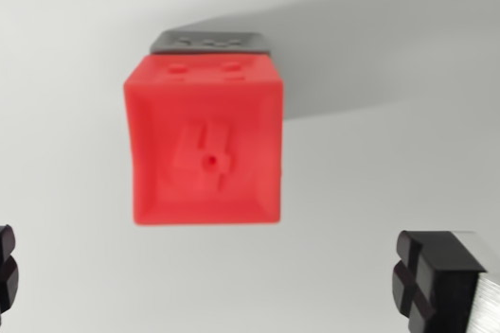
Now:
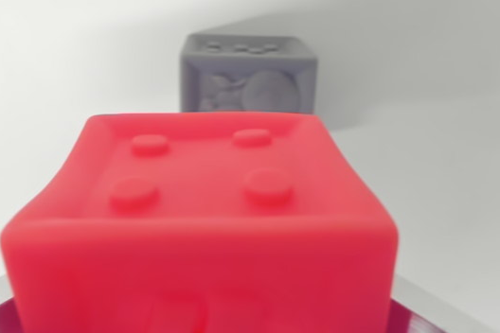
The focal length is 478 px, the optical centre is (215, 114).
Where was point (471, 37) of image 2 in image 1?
[415, 33]
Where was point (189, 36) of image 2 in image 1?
[163, 32]
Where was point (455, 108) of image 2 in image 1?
[404, 97]
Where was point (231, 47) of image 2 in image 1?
[200, 42]
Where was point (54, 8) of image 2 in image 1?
[42, 7]
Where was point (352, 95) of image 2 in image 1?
[311, 85]
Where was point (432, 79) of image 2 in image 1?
[382, 71]
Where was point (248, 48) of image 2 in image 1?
[215, 43]
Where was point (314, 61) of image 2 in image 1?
[268, 52]
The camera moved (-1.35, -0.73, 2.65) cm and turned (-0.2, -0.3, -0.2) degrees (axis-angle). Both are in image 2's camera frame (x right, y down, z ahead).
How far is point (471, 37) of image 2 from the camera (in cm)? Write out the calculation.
In image 1: (415, 33)
Lens distortion: small
With the camera's turn undone = (415, 33) rotated by (0.2, 0.3, 0.2) degrees = (418, 32)
Parallax in x = 418 - 471 = -53 px
Pixels from centre = 418 - 215 = 203 px
Depth = (focal length * move right - pixels from centre * move ahead) / parallax = (478 * (-1.35) - 203 * 2.65) / (-53) = (-645.3 - 537.95) / (-53) = -1183.25 / (-53) = 22.3 cm
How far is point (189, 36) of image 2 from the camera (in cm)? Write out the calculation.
In image 1: (163, 32)
Lens distortion: small
With the camera's turn undone = (163, 32) rotated by (0.2, 0.3, 0.2) degrees = (166, 30)
Parallax in x = 166 - 189 = -23 px
Pixels from centre = 166 - 215 = -49 px
Depth = (focal length * move right - pixels from centre * move ahead) / parallax = (478 * (-1.35) - (-49) * 2.65) / (-23) = (-645.3 - (-129.85)) / (-23) = -515.45 / (-23) = 22.4 cm
